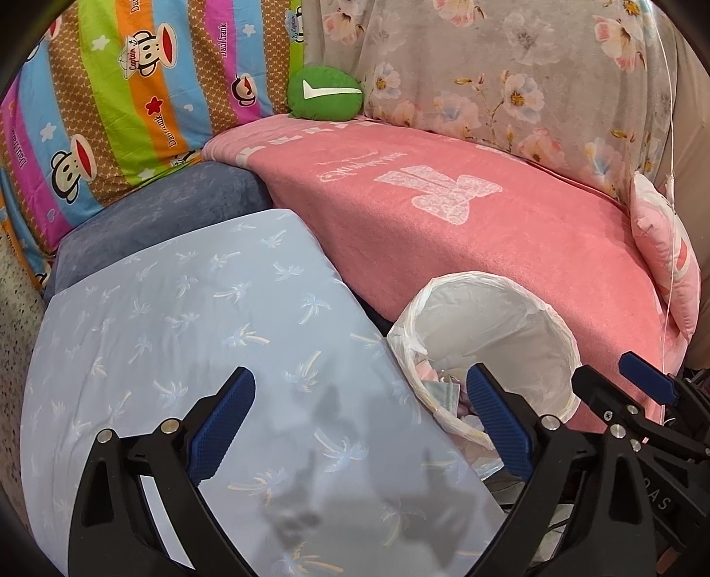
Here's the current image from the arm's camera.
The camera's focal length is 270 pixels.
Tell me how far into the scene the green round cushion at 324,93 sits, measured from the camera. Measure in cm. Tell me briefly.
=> 97.8 centimetres.
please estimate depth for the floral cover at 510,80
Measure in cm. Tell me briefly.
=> Looks like 59.7 centimetres.
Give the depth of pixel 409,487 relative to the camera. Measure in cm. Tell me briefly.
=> It's roughly 19.3 centimetres from the lens.
